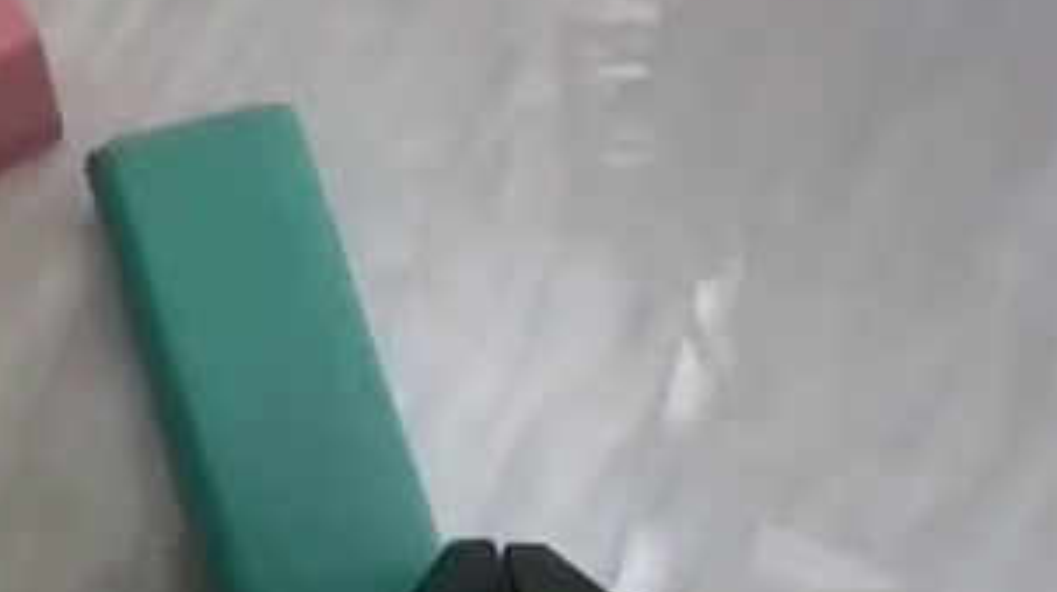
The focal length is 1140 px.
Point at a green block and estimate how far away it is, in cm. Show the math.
Location: (278, 411)
Edge pixels: (170, 451), (382, 380)
Size in pixels = √((382 - 170)² + (451 - 380)²) = 224 px
True size ≈ 2.3 cm
Depth = focal length × true size / size in pixels = 1140 × 2.3 / 224 = 11.7 cm
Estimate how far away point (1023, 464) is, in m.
0.153
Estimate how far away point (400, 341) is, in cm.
14.2
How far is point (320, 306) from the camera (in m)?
0.117
